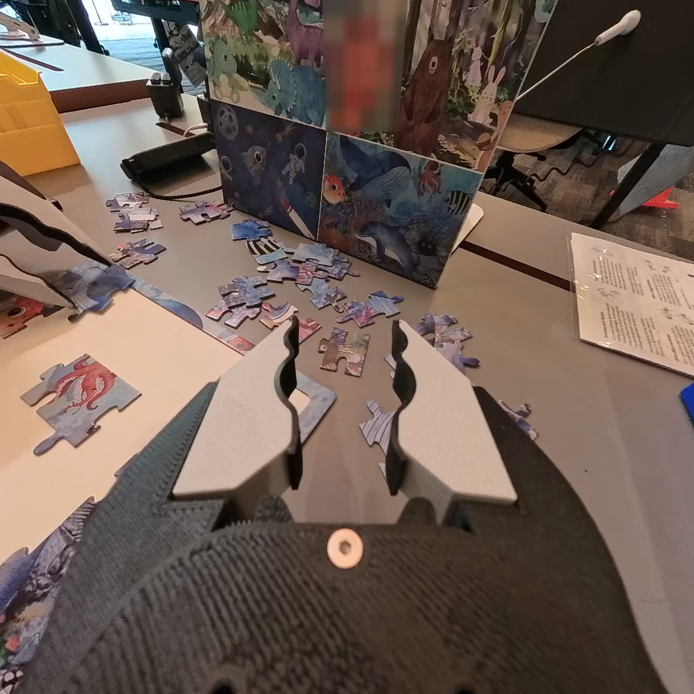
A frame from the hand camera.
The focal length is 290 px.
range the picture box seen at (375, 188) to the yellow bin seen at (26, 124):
18.4 inches
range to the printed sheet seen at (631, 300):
12.6 inches
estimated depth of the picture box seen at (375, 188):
11.2 inches
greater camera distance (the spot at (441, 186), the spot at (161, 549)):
the spot at (441, 186)
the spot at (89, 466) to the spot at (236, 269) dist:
8.2 inches
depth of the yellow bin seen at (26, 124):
14.7 inches
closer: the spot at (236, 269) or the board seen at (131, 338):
the board seen at (131, 338)
